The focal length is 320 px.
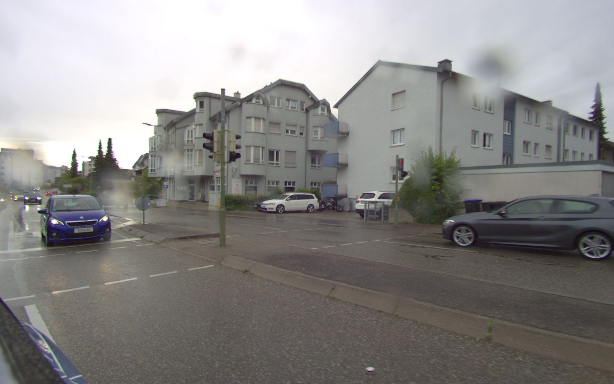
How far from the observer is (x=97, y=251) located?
27.5 ft

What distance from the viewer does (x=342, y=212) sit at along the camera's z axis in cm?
2668

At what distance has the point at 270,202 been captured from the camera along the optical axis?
23.2 m

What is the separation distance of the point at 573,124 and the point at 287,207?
103 ft

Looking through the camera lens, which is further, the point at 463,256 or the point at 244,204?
the point at 244,204

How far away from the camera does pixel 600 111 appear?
45658 mm

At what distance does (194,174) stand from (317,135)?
14645 millimetres

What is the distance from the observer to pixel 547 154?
28701 millimetres

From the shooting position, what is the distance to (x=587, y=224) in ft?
22.9

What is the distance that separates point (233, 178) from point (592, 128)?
39.6 metres

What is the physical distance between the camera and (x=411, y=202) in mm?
14986

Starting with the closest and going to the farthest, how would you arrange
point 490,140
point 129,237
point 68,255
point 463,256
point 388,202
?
1. point 68,255
2. point 129,237
3. point 463,256
4. point 388,202
5. point 490,140

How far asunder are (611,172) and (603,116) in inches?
1851

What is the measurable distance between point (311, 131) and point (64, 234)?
28.7 m

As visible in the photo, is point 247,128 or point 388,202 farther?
point 247,128

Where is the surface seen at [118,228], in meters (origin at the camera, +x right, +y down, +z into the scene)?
(-8.03, 1.58, 13.93)

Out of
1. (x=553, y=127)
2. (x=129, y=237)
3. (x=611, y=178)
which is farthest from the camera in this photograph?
(x=553, y=127)

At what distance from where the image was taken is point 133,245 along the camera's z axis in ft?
30.3

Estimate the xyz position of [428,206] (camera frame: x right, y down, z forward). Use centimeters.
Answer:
(590, 70, 1493)

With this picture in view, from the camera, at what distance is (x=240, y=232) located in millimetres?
12302

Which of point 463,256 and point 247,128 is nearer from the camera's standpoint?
point 463,256

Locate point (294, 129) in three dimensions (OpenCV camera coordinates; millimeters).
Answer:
(-818, -6575, 35222)

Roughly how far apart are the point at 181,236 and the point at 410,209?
1028 centimetres
